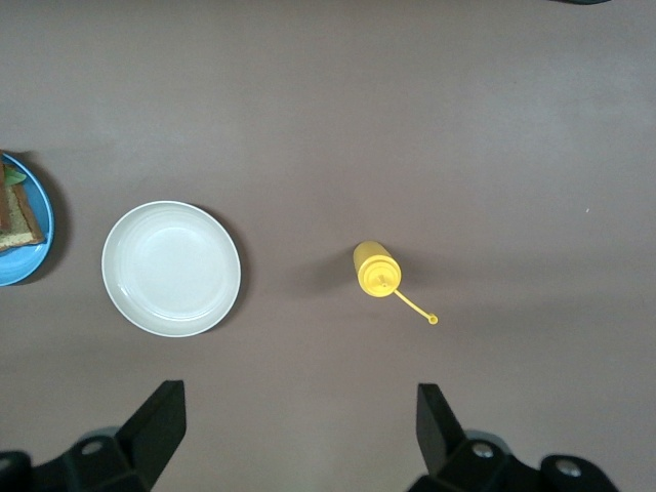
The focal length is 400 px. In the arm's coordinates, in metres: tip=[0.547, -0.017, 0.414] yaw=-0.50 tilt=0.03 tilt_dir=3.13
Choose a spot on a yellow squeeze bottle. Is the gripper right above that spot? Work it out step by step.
Yellow squeeze bottle: at (379, 271)
Where the gripper would land: (327, 251)
Error right in the picture ≈ 0.060 m
Error up in the picture ≈ -0.003 m
Picture right, in the arm's axes = (cos(yaw), sin(yaw)) = (cos(-0.50), sin(-0.50)) = (0.878, -0.479)
Picture up, in the arm's axes = (-sin(yaw), cos(yaw)) = (0.479, 0.878)
Move = error right × picture right + error up × picture up = 0.060 × (0.878, -0.479) + (-0.003) × (0.479, 0.878) = (0.051, -0.031) m
Goal = tip + move = (0.547, -0.017) + (0.051, -0.031) = (0.598, -0.048) m
Length of the move = √(0.051² + (-0.031)²) = 0.060 m
Lined up (within 0.02 m)? 0.060 ≥ 0.02, so no
